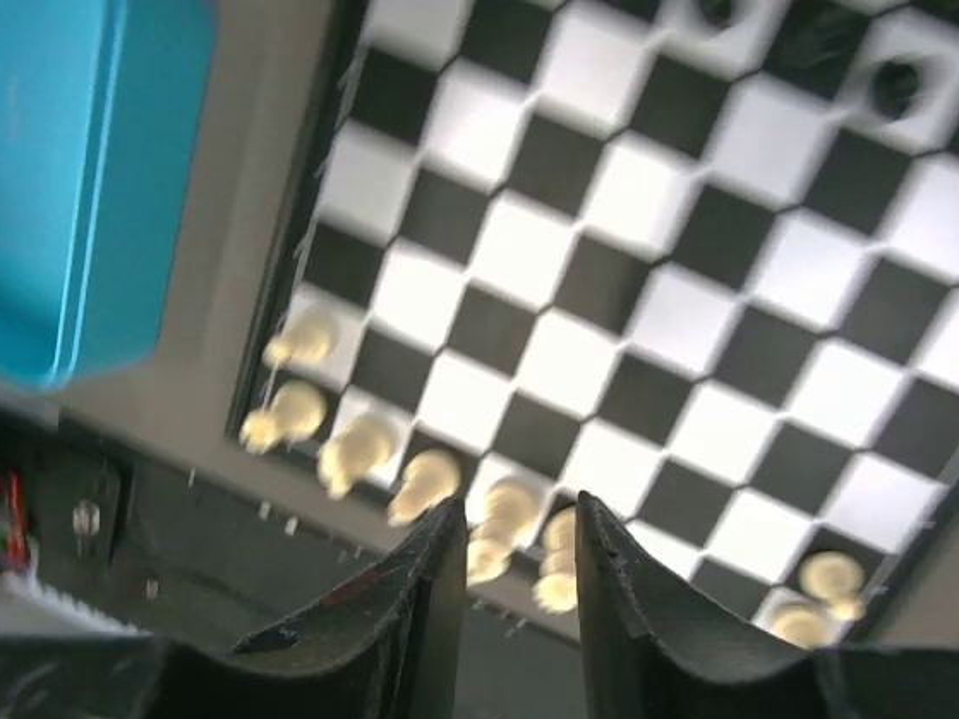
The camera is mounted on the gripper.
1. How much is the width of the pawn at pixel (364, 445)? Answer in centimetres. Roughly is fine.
2
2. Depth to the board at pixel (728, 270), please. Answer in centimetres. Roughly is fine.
26
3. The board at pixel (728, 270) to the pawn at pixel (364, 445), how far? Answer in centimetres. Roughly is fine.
17
